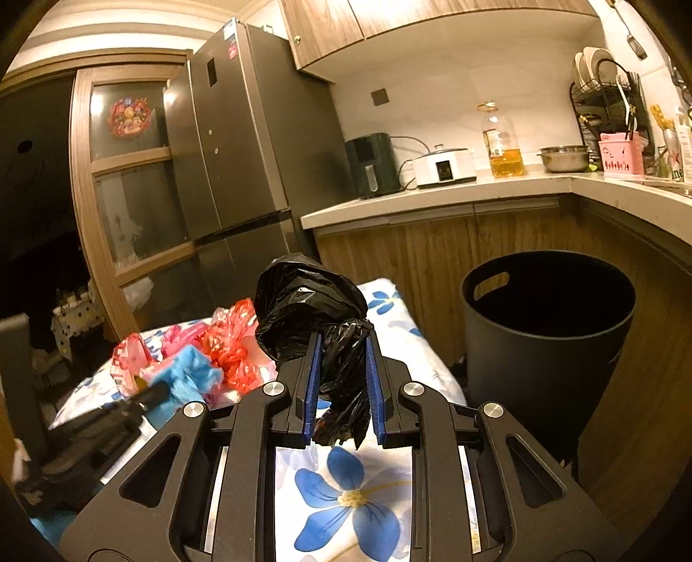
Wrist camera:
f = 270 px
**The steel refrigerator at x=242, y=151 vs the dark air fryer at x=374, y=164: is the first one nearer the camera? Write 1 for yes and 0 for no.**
1

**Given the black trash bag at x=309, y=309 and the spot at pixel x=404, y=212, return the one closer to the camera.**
black trash bag at x=309, y=309

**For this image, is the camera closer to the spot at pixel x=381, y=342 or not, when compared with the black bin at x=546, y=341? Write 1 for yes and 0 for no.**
0

